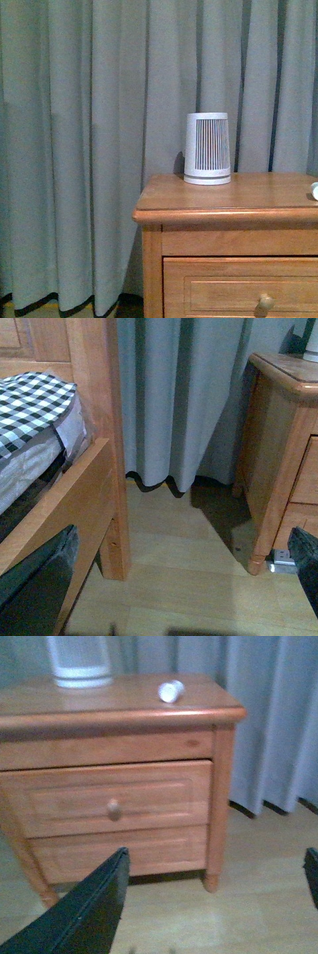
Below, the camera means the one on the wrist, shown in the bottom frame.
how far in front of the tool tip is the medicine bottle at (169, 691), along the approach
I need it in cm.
Close to 39.7 centimeters.
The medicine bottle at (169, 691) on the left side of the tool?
yes
